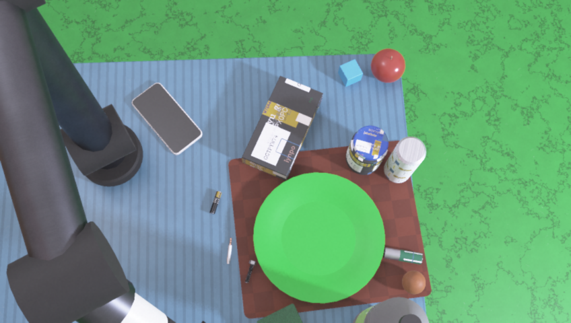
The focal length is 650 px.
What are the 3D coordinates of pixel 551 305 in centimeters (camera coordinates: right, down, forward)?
(82.8, 44.9, 203.1)

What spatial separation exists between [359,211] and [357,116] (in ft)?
0.65

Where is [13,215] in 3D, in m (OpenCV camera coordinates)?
(-0.512, 0.102, 1.232)

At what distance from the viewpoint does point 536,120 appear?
86.77 inches

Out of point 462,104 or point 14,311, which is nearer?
point 14,311

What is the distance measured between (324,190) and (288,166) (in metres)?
0.08

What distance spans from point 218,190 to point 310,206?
0.586 ft

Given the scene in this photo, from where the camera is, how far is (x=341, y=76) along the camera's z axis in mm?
1322

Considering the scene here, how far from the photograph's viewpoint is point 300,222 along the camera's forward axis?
4.060ft

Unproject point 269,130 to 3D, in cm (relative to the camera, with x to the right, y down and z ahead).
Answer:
(-3.0, -5.9, 125.0)

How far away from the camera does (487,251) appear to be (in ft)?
6.80

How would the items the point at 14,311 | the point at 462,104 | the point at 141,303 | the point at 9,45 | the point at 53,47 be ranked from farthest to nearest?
the point at 462,104, the point at 14,311, the point at 53,47, the point at 141,303, the point at 9,45

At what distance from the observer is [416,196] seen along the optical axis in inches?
83.40

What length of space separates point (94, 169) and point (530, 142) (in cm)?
154.8

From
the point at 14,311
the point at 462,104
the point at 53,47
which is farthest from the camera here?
the point at 462,104

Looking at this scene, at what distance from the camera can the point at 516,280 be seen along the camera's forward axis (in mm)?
2051

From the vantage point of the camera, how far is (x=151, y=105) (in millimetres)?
1293

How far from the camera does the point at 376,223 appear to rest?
122.4 cm

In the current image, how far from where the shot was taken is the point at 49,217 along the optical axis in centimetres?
71.3

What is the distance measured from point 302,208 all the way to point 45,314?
619mm

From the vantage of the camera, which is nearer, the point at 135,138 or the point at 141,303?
the point at 141,303

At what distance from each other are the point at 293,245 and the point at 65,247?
0.57m
